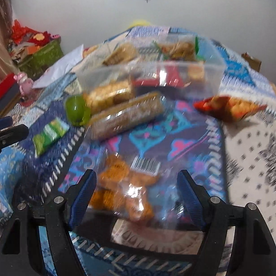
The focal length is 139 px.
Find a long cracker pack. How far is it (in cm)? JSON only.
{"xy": [127, 118], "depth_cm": 17.9}
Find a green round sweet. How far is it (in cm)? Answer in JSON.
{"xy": [77, 111], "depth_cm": 20.5}
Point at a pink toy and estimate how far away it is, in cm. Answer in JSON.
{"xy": [22, 82], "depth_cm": 68.1}
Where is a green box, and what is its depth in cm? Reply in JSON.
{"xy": [39, 54], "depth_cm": 98.0}
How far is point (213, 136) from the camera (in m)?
0.16
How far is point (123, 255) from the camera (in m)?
0.09
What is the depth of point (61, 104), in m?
0.29
